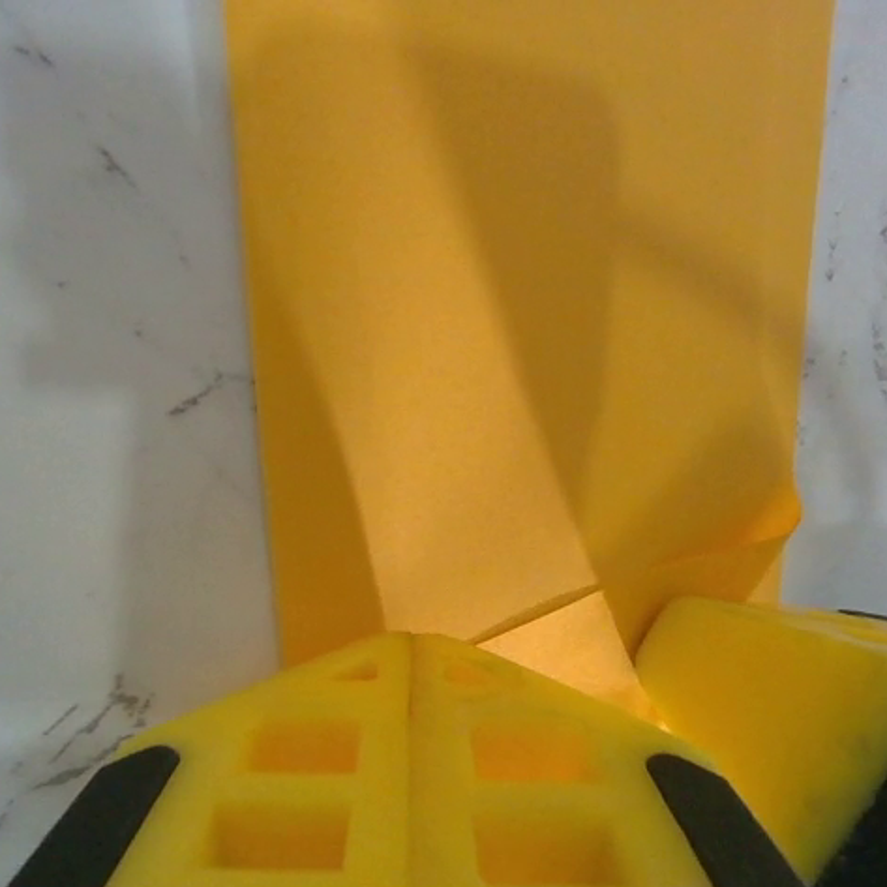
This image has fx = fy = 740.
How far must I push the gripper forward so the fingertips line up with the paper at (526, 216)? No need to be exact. 1 in
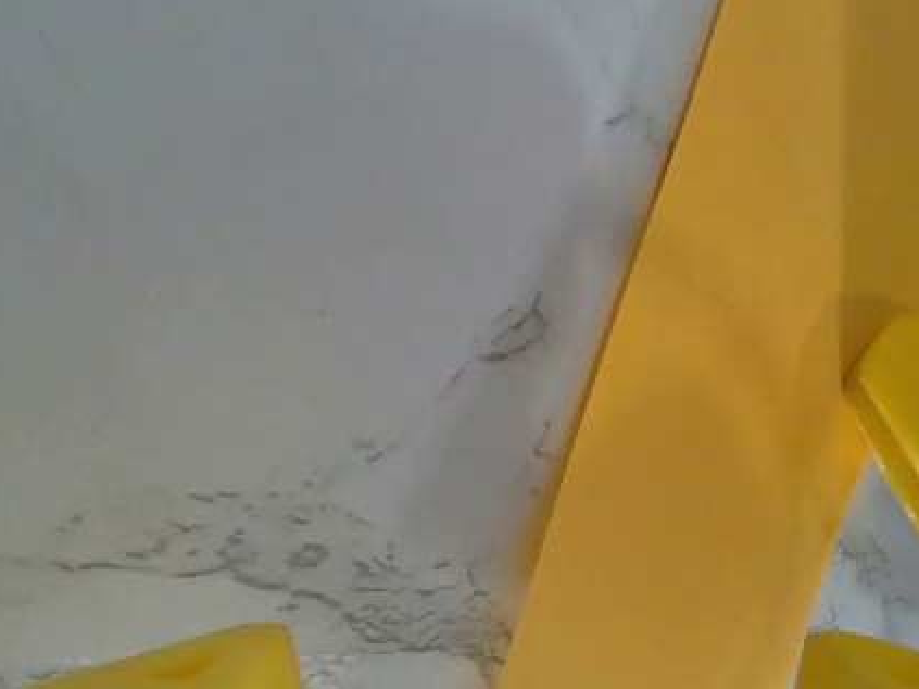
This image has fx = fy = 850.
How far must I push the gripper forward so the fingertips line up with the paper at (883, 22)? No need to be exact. 4 in
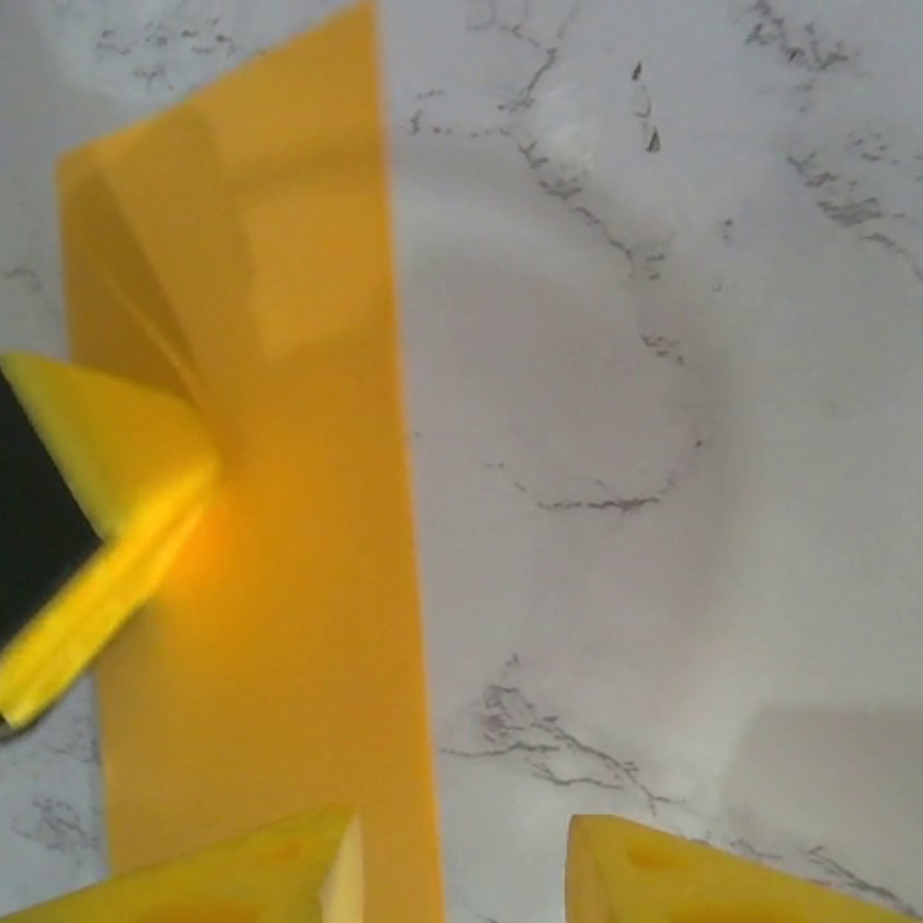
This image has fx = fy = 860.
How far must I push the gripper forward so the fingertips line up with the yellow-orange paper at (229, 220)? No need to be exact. 4 in
